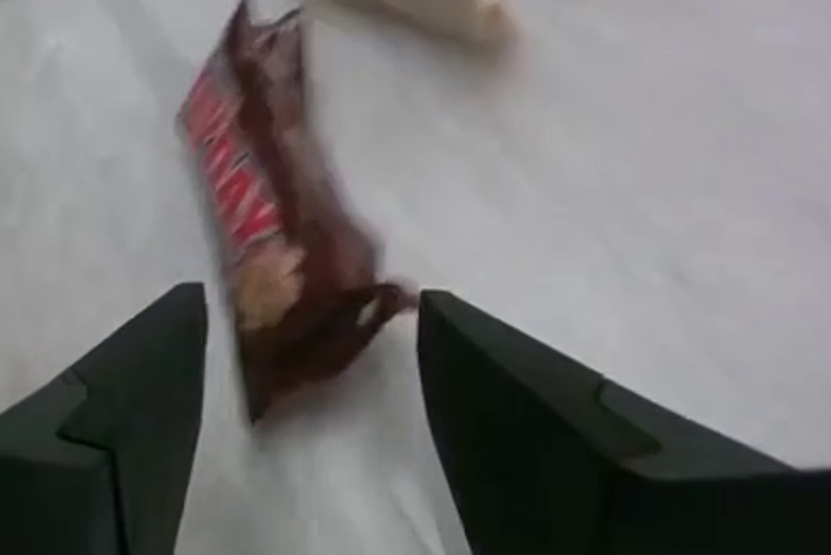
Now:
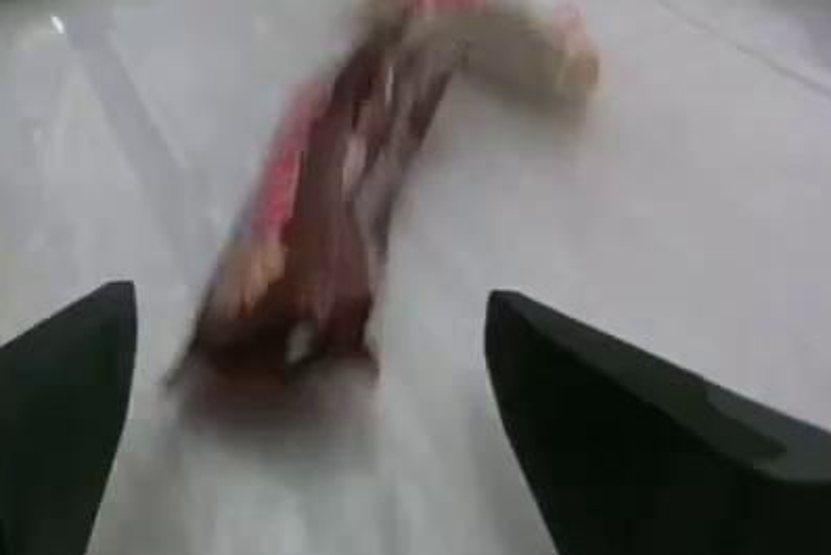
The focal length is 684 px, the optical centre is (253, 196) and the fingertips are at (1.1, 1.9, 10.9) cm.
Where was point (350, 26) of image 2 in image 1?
out of view
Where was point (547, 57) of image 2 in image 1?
[465, 8]
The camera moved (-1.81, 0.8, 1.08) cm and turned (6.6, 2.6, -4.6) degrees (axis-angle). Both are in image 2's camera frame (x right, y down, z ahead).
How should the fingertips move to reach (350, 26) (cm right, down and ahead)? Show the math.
In image 1: out of view, so can't triangulate
Depth ≈ 18.3 cm
Right of the camera = (x − centre x) × depth ÷ focal length = (350 − 253) × 18.3 ÷ 684 = 2.6 cm
Down from the camera = (y − centre y) × depth ÷ focal length = (26 − 196) × 18.3 ÷ 684 = -4.5 cm
From the fingertips = (right, down, depth) − fingertips = (2.6, -4.5, 18.3) − (1.1, 1.9, 10.9) = (1.5, -6.4, 7.4) cm
Is that point where the fingertips would close? no
